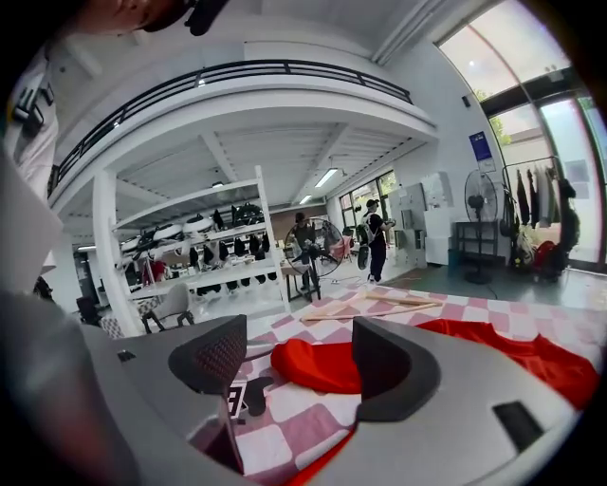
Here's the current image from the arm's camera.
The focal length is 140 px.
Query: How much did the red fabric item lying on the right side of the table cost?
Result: Can't tell from the photo
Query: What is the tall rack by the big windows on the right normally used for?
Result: Hanging clothes
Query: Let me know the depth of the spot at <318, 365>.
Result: 0.26m
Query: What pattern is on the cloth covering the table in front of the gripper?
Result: It has a pink and white checkered pattern.
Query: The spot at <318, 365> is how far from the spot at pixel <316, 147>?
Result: 3.16m
